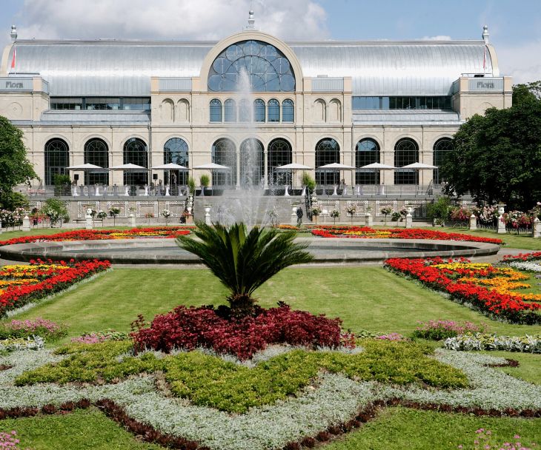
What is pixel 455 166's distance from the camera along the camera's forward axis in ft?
163

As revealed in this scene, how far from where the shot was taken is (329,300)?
14.5m

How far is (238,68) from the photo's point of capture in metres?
64.0

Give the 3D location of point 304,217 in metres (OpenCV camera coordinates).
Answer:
(2.55, -0.59, 49.97)

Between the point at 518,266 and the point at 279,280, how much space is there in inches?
295

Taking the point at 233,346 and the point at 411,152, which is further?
the point at 411,152

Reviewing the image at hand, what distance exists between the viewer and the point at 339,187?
191ft

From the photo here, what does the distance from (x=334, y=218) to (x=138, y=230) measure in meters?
16.6

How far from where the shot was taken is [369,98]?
70938 millimetres

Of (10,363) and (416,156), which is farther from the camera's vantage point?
(416,156)

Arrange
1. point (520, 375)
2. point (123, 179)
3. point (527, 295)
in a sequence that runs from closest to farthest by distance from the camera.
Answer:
1. point (520, 375)
2. point (527, 295)
3. point (123, 179)

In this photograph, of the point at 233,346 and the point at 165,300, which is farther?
the point at 165,300

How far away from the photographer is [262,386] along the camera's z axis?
790 cm

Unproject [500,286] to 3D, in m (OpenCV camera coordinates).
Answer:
(5.63, 1.50, 16.14)

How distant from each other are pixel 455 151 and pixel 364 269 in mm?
33478

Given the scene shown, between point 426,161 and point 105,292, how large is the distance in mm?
53444

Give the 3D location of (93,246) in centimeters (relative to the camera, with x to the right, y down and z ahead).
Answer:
(-699, 83, 2597)

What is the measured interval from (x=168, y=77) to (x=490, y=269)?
2029 inches

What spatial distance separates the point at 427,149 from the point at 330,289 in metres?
51.7

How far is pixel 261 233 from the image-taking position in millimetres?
10008

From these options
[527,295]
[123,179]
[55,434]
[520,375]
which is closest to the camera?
[55,434]

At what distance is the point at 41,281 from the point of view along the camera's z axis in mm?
16938

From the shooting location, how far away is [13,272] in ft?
60.4
